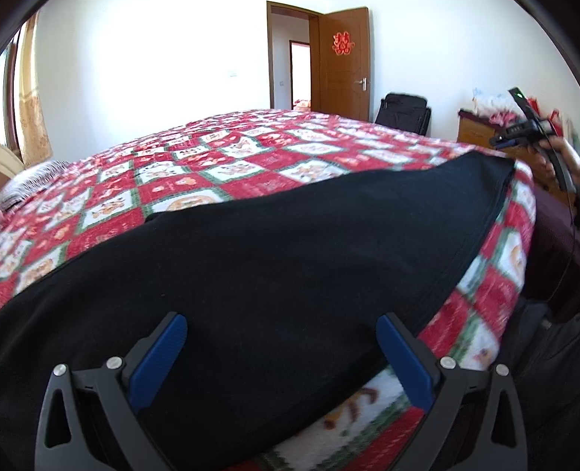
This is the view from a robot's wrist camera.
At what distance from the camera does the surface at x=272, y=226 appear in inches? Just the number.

6.2

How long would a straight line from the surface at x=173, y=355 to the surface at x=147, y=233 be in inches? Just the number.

3.6

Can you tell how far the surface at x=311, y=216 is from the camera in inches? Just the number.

6.8

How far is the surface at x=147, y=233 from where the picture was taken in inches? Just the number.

5.4

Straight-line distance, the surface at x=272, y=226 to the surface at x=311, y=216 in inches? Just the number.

1.3

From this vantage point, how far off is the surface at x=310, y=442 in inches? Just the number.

2.8

